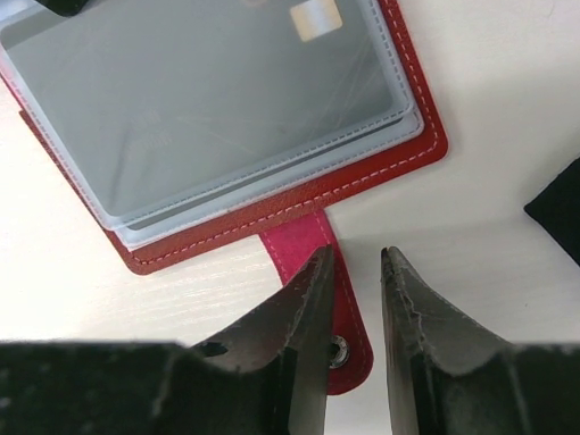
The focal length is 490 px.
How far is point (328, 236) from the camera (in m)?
0.150
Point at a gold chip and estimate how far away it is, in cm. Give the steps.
Location: (315, 16)
Edges: (296, 26), (337, 9)
Span in the image = √((337 - 296)² + (26 - 9)²) = 44 px
Physical span ≈ 1.1 cm
Depth = focal length · physical span / span in the image = 490 · 1.1 / 44 = 12.2 cm
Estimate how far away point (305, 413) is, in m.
0.077
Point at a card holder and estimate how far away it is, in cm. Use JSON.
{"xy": [198, 205], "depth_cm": 13.7}
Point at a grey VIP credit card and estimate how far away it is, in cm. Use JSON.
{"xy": [214, 73], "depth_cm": 12.3}
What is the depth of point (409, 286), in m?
0.107
